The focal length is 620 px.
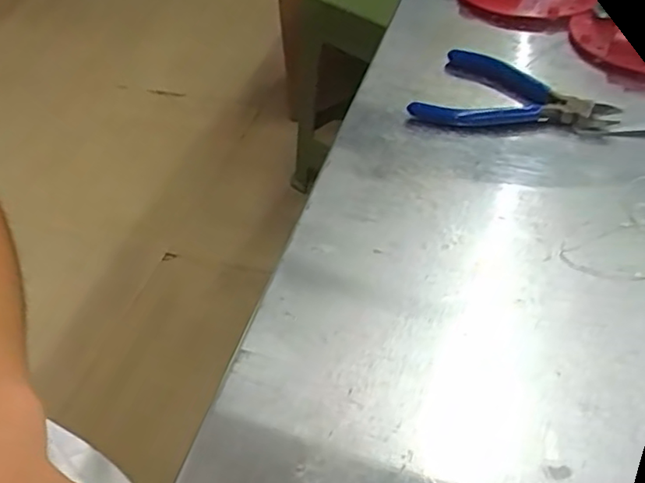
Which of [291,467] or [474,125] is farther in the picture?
[291,467]

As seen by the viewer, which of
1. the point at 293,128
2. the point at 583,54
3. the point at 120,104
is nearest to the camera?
the point at 583,54

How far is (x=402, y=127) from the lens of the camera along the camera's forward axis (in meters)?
0.404

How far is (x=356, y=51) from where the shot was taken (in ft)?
3.630

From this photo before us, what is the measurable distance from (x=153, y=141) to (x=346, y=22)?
80.8 cm

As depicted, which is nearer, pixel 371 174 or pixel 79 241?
pixel 371 174

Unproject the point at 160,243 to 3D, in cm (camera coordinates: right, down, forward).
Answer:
(-33.8, 0.4, 128.9)

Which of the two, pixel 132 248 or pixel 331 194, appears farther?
pixel 132 248

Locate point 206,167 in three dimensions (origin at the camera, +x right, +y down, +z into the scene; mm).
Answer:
(-289, -186, 1549)

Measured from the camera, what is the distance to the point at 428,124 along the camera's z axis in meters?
0.400

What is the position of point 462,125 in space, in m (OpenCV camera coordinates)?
(0.090, -0.075, 0.397)

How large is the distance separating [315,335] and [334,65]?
32.43 inches

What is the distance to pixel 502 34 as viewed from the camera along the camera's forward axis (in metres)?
0.479

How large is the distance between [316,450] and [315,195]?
333 millimetres

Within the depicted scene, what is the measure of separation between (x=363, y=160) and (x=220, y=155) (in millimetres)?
1211

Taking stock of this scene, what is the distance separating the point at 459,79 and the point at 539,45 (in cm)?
9.0

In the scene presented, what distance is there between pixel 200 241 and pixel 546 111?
0.982 meters

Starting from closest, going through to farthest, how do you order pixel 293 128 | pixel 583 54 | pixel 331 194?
pixel 331 194 < pixel 583 54 < pixel 293 128

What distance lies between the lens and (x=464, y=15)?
0.499 metres

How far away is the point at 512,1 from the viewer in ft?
1.605

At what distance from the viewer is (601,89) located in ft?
1.467

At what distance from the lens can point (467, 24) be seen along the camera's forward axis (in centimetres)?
48.9

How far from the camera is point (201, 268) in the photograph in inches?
49.33
